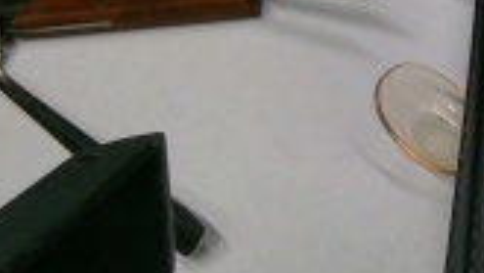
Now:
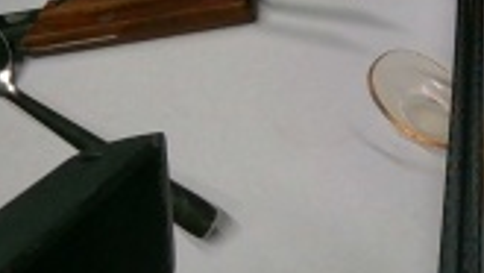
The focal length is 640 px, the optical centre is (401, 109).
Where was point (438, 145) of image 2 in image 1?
[446, 172]
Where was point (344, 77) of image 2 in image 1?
[349, 86]
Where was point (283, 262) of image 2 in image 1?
out of view
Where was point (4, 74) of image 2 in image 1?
out of view
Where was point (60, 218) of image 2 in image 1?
on the gripper
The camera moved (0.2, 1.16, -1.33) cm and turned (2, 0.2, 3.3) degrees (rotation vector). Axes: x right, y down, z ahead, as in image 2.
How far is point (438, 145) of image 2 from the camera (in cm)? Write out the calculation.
Match in image 1: (446, 172)
Lens distortion: small
With the camera's turn undone = (446, 172) rotated by (-2, -0.2, -3.3) degrees = (448, 192)
Parallax in y = 192 - 145 = 47 px
Pixels from centre = 192 - 109 = 83 px
Depth = (focal length × move down - pixels from centre × move ahead) / parallax = (640 × 1.16 - 83 × (-1.33)) / 47 = (742.4 - (-110.39)) / 47 = 852.79 / 47 = 18.1 cm
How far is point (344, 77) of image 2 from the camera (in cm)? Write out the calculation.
Match in image 1: (349, 86)
Lens distortion: small
With the camera's turn undone = (349, 86) rotated by (-2, -0.2, -3.3) degrees = (346, 111)
Parallax in y = 111 - 77 = 34 px
Pixels from centre = 111 - 109 = 2 px
Depth = (focal length × move down - pixels from centre × move ahead) / parallax = (640 × 1.16 - 2 × (-1.33)) / 34 = (742.4 - (-2.66)) / 34 = 745.06 / 34 = 21.9 cm
